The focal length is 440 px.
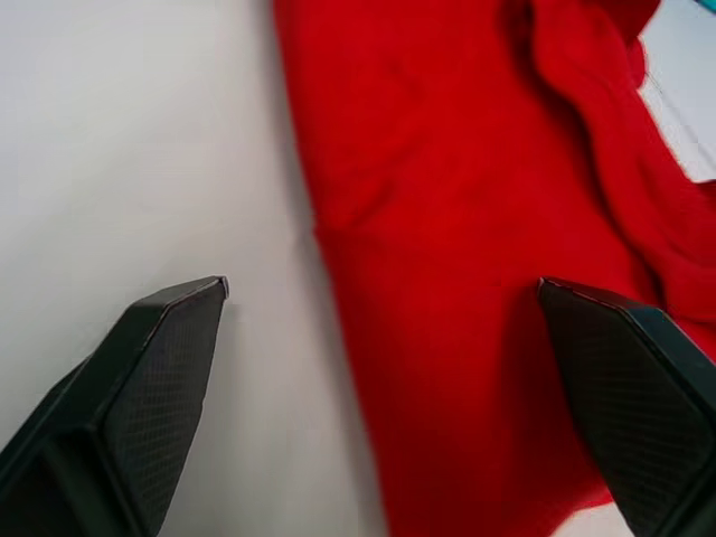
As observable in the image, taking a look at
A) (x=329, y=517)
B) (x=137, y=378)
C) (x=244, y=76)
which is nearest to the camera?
(x=137, y=378)

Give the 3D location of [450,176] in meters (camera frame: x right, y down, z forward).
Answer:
(0.026, -0.025, 0.122)

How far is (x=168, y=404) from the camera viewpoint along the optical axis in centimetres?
7.0

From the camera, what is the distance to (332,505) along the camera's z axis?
0.09m

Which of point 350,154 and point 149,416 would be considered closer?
point 149,416

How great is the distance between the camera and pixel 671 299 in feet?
0.43

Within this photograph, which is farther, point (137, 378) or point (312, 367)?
point (312, 367)

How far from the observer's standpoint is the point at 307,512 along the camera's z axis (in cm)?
8.5

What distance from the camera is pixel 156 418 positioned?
0.07m

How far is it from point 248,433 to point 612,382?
0.07 meters

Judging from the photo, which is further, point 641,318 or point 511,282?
point 511,282

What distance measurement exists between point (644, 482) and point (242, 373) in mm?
75

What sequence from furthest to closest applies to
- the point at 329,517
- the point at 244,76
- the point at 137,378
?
the point at 244,76 > the point at 329,517 > the point at 137,378

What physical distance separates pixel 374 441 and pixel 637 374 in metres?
0.05

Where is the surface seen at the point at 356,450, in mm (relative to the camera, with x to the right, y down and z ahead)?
(0, 38, 91)

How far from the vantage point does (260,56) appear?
15.1 centimetres

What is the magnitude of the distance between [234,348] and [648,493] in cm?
7.9

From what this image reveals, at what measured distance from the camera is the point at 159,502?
67 millimetres

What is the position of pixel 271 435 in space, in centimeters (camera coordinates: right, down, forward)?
(-1.8, 3.5, 9.0)

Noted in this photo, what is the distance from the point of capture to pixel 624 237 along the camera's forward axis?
140mm

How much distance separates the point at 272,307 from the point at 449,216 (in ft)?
0.16

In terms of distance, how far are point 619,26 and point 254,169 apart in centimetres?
17.6

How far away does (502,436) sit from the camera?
0.09 m
